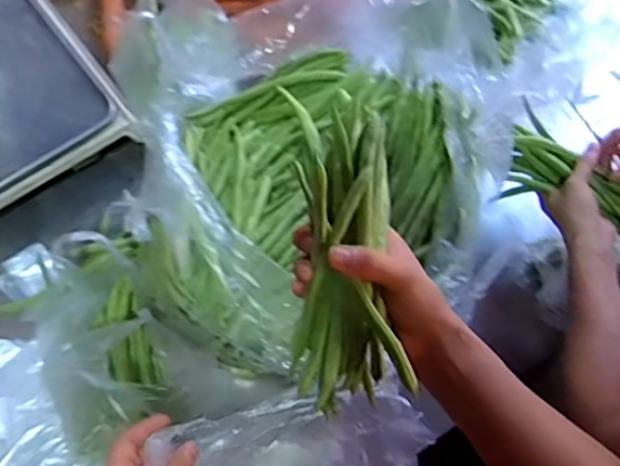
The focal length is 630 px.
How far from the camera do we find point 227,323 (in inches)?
22.15

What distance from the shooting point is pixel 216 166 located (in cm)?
64.4

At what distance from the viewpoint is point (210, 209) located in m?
0.538

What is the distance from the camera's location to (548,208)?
2.351 ft

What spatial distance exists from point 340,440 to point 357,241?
0.932ft

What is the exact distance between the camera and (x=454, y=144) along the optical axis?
60.8 centimetres

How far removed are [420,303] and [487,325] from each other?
36.4 centimetres

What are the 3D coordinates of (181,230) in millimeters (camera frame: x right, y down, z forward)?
(-116, -2, 565)

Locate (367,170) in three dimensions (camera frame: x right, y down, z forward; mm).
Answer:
(39, -42, 431)

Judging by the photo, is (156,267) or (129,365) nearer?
(156,267)

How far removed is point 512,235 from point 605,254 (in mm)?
165

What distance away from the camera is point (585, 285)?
64.0 cm

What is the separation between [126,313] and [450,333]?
0.393 metres

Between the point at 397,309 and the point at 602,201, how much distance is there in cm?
37.4

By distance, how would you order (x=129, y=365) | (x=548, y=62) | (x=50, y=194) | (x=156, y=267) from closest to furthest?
(x=156, y=267) → (x=129, y=365) → (x=50, y=194) → (x=548, y=62)

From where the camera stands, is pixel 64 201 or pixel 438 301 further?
pixel 64 201

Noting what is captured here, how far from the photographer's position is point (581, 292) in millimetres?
642

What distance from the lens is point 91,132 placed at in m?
0.734

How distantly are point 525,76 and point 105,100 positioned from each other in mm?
557

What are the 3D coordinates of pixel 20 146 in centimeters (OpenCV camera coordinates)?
(-33.0, -9.8, 70.2)

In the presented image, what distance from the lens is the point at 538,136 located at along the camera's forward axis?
721 millimetres

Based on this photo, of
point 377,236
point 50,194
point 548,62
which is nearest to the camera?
point 377,236

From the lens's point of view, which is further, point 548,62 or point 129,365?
point 548,62
